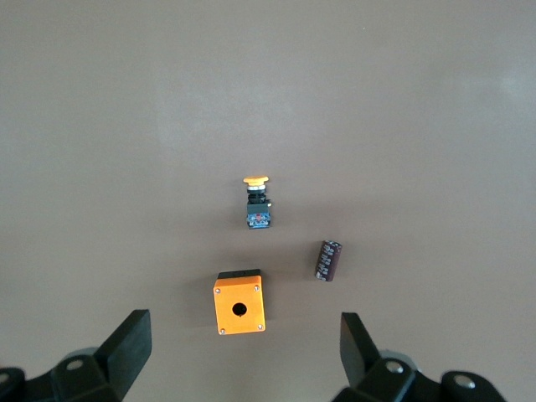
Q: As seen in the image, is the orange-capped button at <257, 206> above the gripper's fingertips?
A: Yes.
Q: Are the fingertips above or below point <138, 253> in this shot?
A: Below.
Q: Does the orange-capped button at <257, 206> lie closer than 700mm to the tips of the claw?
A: Yes.
